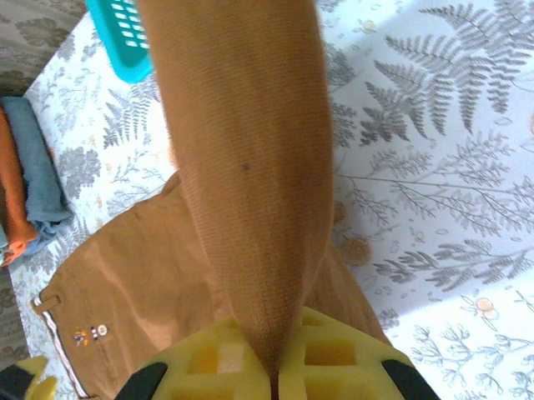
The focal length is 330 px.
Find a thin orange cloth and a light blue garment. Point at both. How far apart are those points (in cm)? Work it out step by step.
Thin orange cloth: at (21, 232), depth ≈ 51.0 cm
Light blue garment: at (48, 214), depth ≈ 52.5 cm
Offset in the image plane ≈ 4.5 cm
Depth offset = 52.5 − 51.0 = 1.5 cm
Distance = √(offset in the image plane² + depth offset²) = √(4.5² + 1.5²) = 4.7 cm
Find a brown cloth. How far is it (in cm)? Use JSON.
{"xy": [142, 281], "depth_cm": 40.4}
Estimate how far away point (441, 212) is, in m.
0.254
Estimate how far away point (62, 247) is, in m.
0.590
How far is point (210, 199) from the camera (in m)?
0.067
